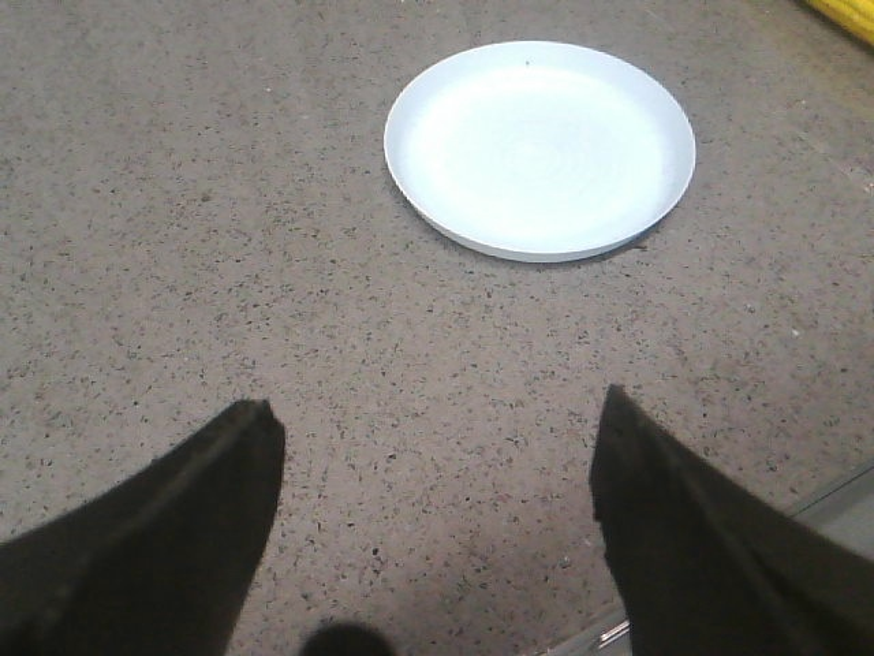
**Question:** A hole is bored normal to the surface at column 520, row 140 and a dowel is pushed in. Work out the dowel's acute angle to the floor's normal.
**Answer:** ~1 degree

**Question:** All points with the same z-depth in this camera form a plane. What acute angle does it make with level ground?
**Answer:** ~33 degrees

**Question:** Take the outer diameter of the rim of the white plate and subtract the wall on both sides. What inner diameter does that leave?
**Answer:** ~17.5 centimetres

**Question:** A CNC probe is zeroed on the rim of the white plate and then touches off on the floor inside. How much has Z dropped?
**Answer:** ~1.5 centimetres

